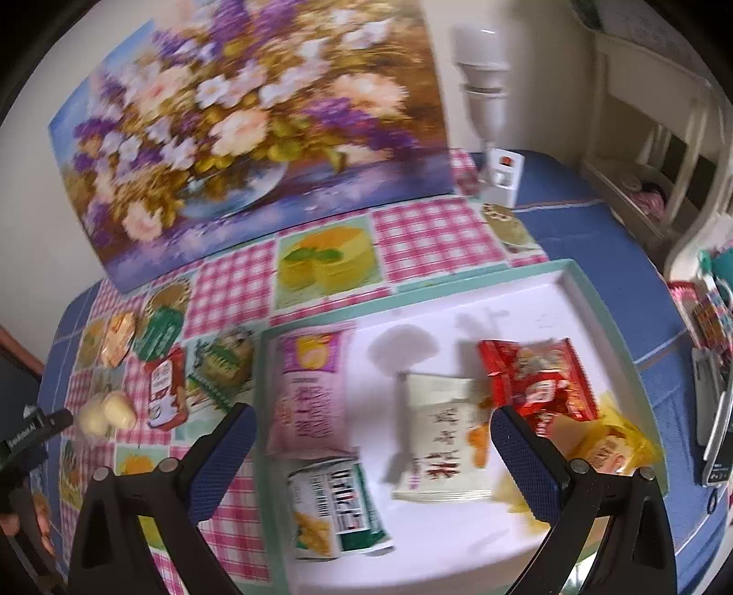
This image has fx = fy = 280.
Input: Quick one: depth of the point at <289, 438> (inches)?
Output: 6.7
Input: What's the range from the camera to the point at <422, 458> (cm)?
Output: 16.1
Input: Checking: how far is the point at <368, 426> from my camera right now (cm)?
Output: 19.7
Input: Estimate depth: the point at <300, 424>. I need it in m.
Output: 0.171
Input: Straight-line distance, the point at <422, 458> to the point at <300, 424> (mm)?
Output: 81
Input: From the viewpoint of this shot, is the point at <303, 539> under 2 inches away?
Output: no
